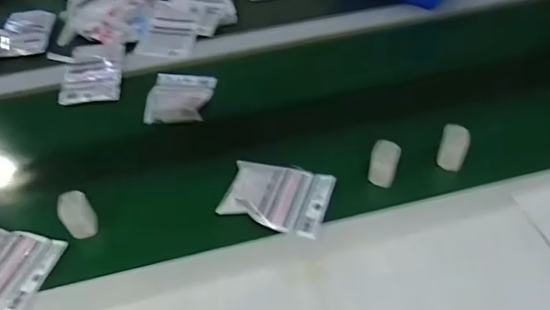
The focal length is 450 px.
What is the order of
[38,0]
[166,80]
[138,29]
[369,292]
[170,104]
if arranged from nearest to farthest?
1. [369,292]
2. [170,104]
3. [166,80]
4. [138,29]
5. [38,0]

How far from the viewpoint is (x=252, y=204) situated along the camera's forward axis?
0.571 metres

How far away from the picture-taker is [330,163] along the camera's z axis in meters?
0.856

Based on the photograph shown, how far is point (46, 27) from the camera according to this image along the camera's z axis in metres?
0.878

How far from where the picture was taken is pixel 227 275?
1.612 ft

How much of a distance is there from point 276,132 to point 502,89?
498mm

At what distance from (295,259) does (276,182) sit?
12.0 centimetres

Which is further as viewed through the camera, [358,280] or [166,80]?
[166,80]

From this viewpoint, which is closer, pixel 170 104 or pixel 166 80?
pixel 170 104

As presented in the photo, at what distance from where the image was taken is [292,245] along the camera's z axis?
0.523 m

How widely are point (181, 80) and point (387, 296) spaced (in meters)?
0.506

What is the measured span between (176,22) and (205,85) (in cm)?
19.2

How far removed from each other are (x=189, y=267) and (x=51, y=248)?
19.0cm

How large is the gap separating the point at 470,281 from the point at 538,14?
659 millimetres

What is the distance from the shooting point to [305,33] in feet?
2.763

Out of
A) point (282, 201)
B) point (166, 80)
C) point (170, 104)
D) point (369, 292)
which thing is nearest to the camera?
point (369, 292)

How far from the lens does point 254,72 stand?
870 mm

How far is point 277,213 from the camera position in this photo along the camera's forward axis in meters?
0.569

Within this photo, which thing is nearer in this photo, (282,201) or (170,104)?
(282,201)

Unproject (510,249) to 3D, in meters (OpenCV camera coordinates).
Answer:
(0.254, 0.102, 0.482)

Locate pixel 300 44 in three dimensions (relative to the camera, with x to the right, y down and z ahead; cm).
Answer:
(4.9, -20.8, 84.7)

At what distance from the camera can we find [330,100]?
0.849 meters

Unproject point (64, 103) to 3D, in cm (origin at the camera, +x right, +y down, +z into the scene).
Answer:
(-35.4, -8.7, 75.1)
